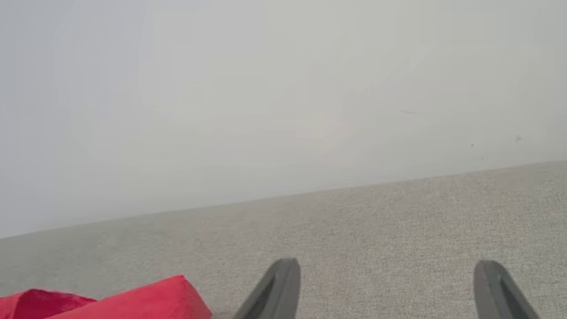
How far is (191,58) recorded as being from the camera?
26.61 inches

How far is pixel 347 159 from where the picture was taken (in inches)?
26.70

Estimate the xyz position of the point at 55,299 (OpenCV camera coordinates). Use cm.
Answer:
(-16.8, 10.6, 35.8)

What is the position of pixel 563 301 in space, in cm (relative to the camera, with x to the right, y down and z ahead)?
(18.0, 9.0, 24.9)

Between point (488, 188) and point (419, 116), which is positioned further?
point (419, 116)

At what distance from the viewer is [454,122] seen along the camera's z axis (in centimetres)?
61.0

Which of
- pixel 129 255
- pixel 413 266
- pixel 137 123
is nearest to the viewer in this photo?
pixel 413 266

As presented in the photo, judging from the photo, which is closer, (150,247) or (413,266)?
(413,266)

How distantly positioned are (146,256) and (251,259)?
0.127 m

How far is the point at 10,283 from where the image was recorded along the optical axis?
51.7 centimetres

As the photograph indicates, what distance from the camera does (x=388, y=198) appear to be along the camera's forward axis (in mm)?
445

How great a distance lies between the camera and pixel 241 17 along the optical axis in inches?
24.93

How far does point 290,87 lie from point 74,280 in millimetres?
358

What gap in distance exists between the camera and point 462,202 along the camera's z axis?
39.4 cm

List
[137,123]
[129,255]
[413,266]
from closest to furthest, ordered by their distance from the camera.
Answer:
1. [413,266]
2. [129,255]
3. [137,123]

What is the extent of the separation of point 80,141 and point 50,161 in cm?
7.4

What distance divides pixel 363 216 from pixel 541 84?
0.337 metres

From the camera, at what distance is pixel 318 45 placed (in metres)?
0.621

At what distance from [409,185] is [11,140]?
65.3cm

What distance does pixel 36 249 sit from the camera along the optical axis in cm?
59.5

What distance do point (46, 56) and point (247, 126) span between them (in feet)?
0.961

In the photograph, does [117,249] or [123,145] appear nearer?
[117,249]

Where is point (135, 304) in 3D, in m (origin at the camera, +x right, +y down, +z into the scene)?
(-0.091, 0.090, 0.289)
